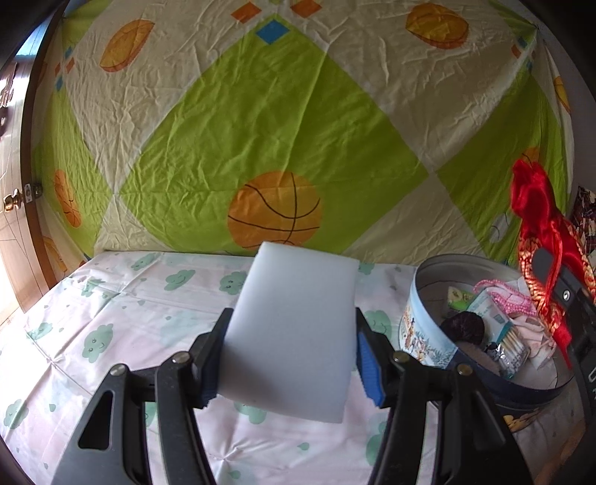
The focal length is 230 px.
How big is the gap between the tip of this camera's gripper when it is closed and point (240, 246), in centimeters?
27.7

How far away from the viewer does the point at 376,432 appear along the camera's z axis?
0.134 meters

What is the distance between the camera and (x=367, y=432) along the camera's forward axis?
13.4 cm

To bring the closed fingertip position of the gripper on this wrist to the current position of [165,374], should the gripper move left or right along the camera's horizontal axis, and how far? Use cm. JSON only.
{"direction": "left", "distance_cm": 4.3}

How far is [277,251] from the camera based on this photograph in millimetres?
124

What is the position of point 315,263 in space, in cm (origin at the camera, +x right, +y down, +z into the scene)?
(1.3, 0.4, 11.9)

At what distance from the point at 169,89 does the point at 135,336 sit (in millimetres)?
363

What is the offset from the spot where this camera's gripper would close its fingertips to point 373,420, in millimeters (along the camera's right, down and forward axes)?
(69, 103, 14)

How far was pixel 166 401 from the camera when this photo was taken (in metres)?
0.050

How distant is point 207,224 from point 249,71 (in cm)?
25.3

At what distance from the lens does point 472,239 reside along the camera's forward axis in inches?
13.90

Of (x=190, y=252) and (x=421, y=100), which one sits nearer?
(x=421, y=100)

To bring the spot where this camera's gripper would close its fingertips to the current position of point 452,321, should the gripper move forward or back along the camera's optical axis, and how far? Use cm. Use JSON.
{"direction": "forward", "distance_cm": 4.8}

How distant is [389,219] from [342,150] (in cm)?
14.5

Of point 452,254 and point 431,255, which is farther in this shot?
point 431,255

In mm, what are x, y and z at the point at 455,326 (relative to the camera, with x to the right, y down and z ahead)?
(162, 70, 174)

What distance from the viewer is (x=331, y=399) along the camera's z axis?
7.7 cm

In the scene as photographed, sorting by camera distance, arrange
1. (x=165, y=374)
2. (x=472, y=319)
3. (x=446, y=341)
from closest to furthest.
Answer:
(x=165, y=374) → (x=446, y=341) → (x=472, y=319)

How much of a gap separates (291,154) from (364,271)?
21.9cm

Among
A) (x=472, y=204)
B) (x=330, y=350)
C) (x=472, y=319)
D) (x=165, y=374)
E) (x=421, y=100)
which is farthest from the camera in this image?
(x=472, y=204)

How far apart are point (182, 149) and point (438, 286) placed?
0.451 metres

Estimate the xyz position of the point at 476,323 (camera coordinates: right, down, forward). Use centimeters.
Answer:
(19.0, 7.0, 16.8)

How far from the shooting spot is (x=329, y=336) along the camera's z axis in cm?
9.3

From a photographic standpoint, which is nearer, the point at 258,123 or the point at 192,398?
the point at 192,398

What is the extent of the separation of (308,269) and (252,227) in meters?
0.260

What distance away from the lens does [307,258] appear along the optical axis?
0.121 m

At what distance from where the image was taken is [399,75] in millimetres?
227
